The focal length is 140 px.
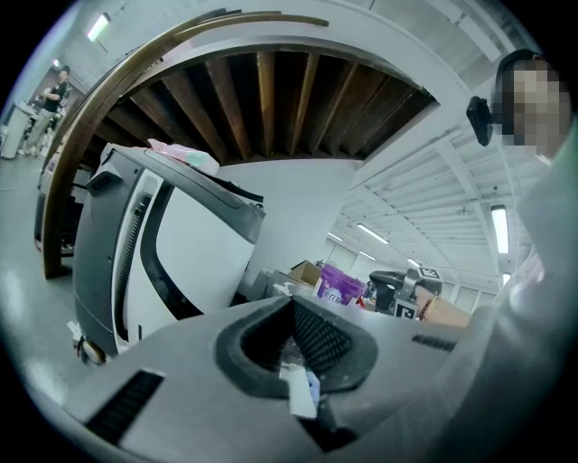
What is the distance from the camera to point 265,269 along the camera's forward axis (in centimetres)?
118.9

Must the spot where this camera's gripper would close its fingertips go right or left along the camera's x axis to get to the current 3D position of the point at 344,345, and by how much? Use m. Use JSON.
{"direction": "right", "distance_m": 0.020}

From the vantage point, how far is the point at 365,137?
1.221 meters

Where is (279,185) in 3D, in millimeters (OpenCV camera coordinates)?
(-117, -517, 1571)

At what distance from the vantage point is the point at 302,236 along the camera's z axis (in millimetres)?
1621

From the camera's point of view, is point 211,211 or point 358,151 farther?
point 358,151

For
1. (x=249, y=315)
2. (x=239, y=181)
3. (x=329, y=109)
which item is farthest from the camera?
(x=239, y=181)

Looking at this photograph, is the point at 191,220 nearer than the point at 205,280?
Yes

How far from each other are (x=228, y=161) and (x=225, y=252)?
152.3cm

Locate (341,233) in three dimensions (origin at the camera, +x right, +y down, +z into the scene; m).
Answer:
(1.963, 0.172, 4.885)

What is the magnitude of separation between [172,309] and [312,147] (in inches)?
69.09

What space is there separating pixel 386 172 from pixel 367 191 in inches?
38.07

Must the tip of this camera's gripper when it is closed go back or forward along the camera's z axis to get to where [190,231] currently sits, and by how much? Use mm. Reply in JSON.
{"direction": "forward", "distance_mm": 178}

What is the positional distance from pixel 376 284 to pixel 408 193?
2.444 meters

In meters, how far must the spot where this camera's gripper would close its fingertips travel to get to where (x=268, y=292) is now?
0.399

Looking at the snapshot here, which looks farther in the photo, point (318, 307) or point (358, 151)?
point (358, 151)

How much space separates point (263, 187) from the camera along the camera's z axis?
154.7cm

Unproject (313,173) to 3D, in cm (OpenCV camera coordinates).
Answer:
(30.8, -70.6, 162.3)

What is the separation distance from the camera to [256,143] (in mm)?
1293

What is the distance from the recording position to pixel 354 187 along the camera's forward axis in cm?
222.2

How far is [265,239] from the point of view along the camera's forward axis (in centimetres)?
154.9

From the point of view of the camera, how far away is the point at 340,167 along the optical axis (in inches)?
66.05

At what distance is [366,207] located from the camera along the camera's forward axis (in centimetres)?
297.4

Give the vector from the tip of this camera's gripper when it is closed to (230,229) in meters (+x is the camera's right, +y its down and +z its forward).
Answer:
(-0.161, -0.053, 0.229)

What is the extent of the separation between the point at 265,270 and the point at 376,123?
1757 millimetres

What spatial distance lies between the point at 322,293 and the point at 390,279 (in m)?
0.200

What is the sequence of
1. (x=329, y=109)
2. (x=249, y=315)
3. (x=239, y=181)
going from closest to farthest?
(x=249, y=315), (x=329, y=109), (x=239, y=181)
